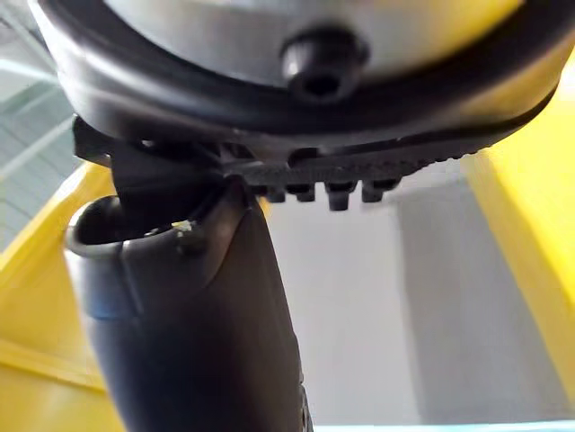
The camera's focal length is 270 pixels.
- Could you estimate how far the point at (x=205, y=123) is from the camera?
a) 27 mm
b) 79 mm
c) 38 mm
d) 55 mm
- d
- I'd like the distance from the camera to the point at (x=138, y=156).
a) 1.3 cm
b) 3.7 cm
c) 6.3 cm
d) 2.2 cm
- c
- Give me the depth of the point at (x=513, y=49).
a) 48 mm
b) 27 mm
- a
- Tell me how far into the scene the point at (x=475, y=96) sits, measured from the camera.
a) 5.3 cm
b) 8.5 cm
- a
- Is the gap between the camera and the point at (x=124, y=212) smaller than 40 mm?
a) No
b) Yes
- a
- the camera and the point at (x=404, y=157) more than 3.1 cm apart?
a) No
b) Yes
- b
